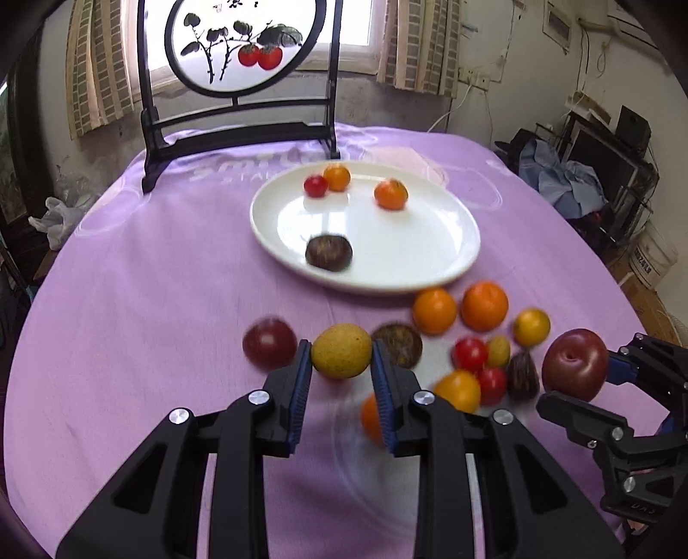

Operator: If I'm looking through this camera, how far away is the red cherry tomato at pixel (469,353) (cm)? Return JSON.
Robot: {"estimate_cm": 17.9}
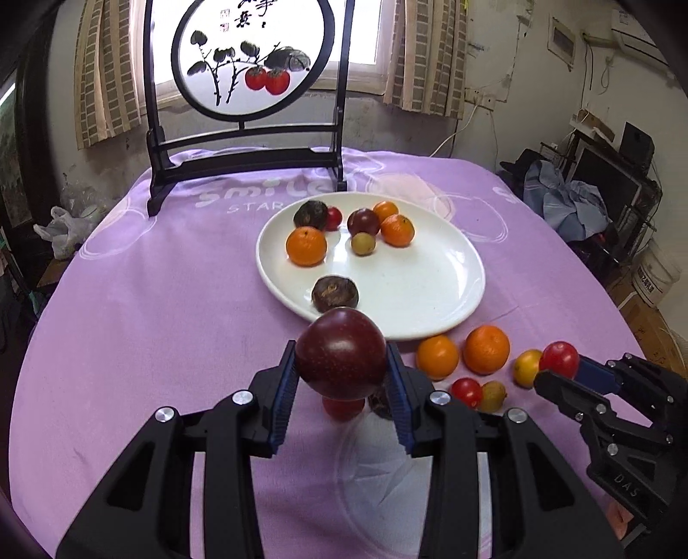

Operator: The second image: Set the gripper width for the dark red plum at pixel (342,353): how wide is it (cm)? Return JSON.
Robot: {"estimate_cm": 3.8}
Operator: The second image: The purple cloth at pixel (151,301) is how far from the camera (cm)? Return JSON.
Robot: {"estimate_cm": 23.8}
